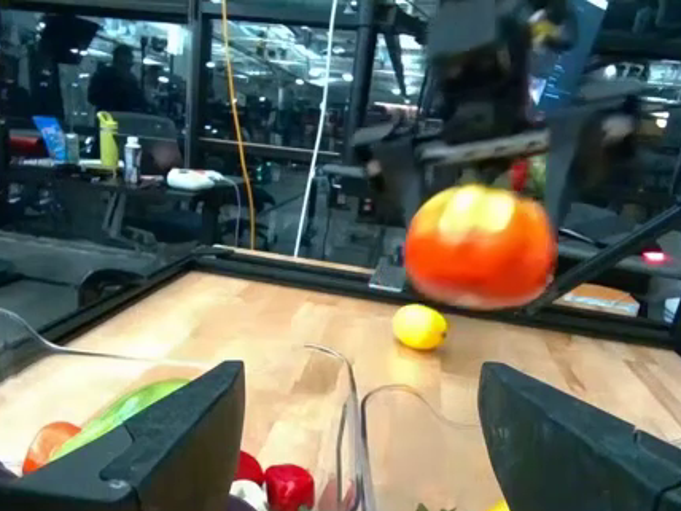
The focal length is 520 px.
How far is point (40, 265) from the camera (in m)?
3.403
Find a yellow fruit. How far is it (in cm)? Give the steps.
Position in the image: (420, 325)
Endpoints: (393, 327), (446, 327)
Size in pixels = 446 - 393 = 53 px
Actual size: about 6.0 cm
Distance from the camera = focal length * actual size / size in pixels = 520 * 6.0 / 53 = 58.9 cm
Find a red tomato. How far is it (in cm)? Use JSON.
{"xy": [56, 432], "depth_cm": 31.4}
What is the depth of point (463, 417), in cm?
46.6
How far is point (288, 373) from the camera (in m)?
0.515
